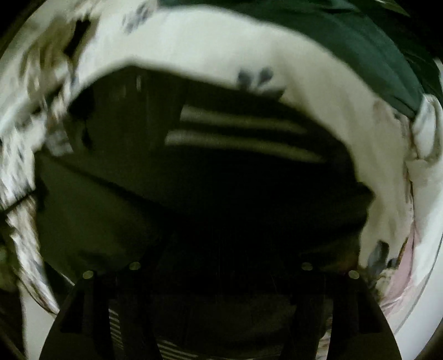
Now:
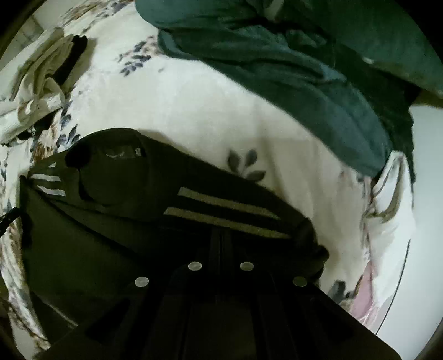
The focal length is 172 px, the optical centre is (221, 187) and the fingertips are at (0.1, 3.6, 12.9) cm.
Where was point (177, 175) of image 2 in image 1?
[177, 96]
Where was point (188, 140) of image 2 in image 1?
[192, 67]
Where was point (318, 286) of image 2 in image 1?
[359, 247]
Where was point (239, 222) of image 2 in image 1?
[253, 141]
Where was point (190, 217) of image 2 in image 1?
[194, 141]
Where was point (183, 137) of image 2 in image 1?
[187, 65]
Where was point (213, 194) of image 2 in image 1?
[220, 110]
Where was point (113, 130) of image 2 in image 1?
[114, 72]
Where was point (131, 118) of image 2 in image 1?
[134, 61]
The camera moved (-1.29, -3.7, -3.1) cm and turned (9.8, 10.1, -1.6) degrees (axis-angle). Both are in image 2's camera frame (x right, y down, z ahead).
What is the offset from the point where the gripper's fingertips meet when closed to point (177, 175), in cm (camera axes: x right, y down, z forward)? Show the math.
Same point in image 1: (177, 96)
Lens distortion: too large to triangulate
Depth ≈ 15.0 cm
Right of the camera = (x - centre x) * depth / focal length = (177 - 221) * 15.0 / 172 = -3.8 cm
Down from the camera = (y - centre y) * depth / focal length = (175 - 187) * 15.0 / 172 = -1.0 cm
From the fingertips = (right, down, depth) - fingertips = (-3.8, -1.0, 15.0) - (0.1, 3.6, 12.9) = (-3.9, -4.6, 2.1) cm
Between the fingers? no
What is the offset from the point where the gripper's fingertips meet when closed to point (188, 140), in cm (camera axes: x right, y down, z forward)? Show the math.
Same point in image 1: (192, 67)
Lens distortion: too large to triangulate
Depth ≈ 16.0 cm
Right of the camera ≈ -3.2 cm
Down from the camera ≈ -4.6 cm
From the fingertips = (right, down, depth) - fingertips = (-3.2, -4.6, 16.0) - (0.1, 3.6, 12.9) = (-3.3, -8.2, 3.1) cm
Between the fingers? no
